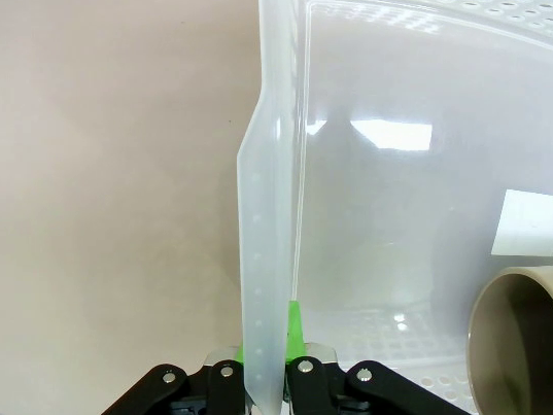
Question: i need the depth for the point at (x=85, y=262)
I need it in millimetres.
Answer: 208

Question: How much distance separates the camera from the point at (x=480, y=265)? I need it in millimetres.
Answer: 189

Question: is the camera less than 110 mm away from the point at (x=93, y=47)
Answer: no

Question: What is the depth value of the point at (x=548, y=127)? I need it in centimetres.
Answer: 16.4

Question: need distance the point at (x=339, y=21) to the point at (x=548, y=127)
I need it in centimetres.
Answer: 12.8

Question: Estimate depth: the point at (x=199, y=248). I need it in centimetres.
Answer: 19.8

